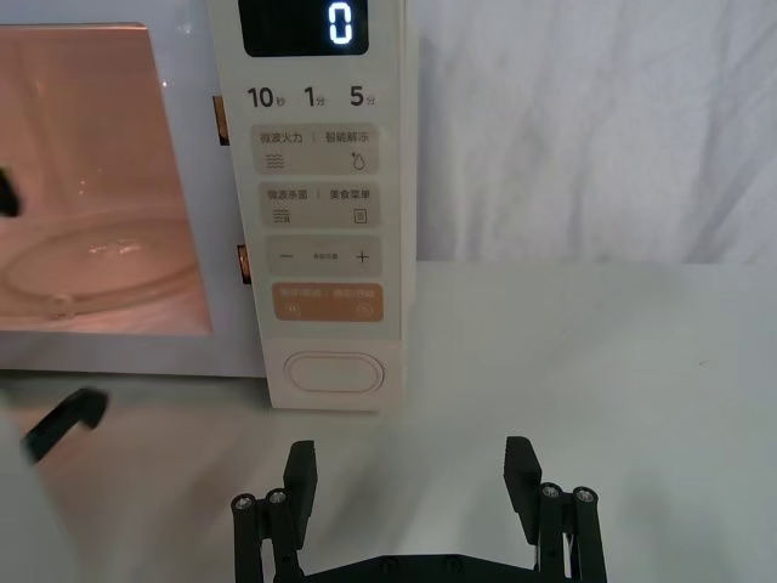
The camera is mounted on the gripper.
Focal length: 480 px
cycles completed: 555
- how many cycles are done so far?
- 555 cycles
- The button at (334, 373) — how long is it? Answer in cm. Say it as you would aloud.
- Six centimetres.
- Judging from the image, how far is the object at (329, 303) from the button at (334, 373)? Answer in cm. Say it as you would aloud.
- Five centimetres.
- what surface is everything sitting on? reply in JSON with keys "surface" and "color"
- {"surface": "flat tabletop", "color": "white"}
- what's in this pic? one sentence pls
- A black two-fingered gripper faces a light-coloured appliance with a control panel and an open, lit compartment, on a white surface with a pale cloth behind.
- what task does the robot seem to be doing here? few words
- Operating a microwave
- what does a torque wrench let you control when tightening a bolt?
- The tightening torque applied
